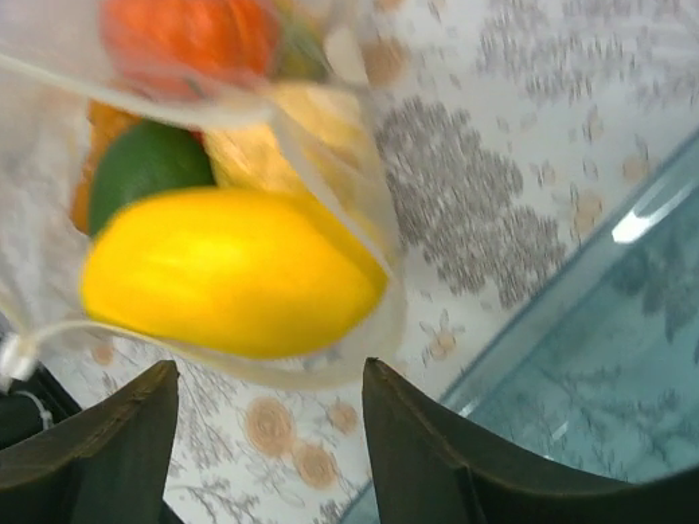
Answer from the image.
### Quick sanity check: is the orange pumpkin at (180,36) closer than 6 cm to the end effector tips?
no

### Quick sanity check: is the blue dish at (592,379) closer than 41 cm to the end effector tips?
yes

### Quick sanity check: is the yellow food at (249,273) closer than 2 cm to the end effector tips?
no

